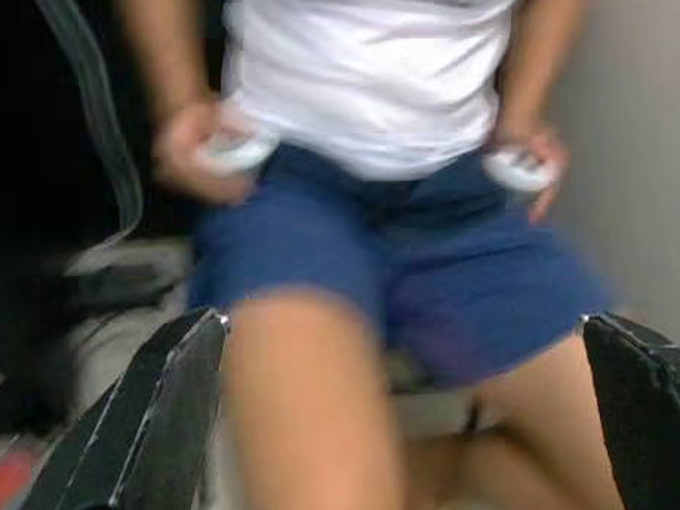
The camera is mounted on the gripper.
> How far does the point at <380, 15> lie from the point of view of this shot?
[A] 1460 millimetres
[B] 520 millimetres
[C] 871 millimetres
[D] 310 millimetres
B
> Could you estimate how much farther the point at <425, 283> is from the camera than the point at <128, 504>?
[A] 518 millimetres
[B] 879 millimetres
A
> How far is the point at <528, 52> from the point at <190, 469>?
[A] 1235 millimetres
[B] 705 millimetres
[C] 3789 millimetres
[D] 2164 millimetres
B
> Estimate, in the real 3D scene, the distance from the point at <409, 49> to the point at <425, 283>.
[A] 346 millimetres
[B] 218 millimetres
B
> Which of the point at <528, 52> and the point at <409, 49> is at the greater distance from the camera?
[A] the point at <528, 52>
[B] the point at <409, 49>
A
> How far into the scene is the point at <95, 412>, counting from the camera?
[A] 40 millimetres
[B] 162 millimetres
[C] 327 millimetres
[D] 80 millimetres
D
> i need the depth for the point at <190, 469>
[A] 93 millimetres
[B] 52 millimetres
A
